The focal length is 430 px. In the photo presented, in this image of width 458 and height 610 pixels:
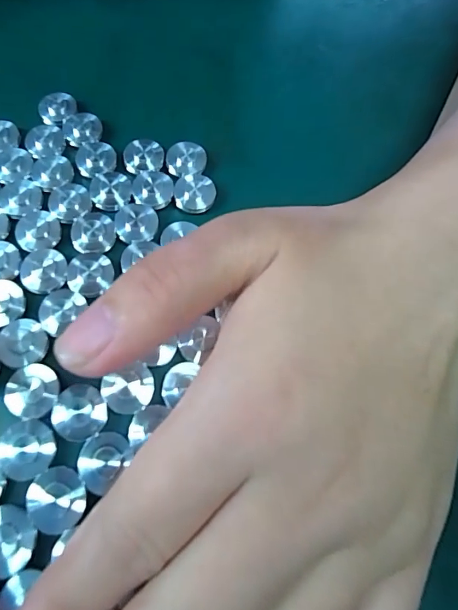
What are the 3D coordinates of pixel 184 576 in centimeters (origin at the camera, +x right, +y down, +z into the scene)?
(-1.1, 5.2, 9.2)

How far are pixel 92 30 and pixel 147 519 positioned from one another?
0.198 m

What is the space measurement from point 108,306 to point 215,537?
0.166 feet

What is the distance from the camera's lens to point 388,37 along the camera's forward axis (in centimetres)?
20.2

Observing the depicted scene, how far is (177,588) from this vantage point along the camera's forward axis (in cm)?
9.1

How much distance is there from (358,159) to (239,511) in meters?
0.136

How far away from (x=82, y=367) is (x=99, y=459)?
0.042 metres

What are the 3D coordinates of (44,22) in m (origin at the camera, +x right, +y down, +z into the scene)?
(-0.086, -0.132, 0.169)

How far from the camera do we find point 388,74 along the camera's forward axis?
19.4 centimetres

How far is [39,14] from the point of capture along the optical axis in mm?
170

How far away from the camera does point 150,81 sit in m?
0.173

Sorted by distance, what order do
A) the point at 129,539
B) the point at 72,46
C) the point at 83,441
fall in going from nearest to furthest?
1. the point at 129,539
2. the point at 83,441
3. the point at 72,46

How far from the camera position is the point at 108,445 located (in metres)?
0.121

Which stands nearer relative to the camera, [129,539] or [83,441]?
[129,539]

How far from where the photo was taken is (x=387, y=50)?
0.652 feet

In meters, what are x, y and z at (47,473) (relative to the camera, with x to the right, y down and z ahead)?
(-0.051, 0.044, 0.116)

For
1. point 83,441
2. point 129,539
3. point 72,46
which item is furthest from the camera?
point 72,46

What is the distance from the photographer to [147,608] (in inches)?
3.59

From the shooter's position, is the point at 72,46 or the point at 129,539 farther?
the point at 72,46

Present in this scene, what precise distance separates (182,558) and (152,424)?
3.5 cm

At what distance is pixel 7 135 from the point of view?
14.3 cm

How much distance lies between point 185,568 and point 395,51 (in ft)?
0.711

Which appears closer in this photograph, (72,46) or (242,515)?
(242,515)
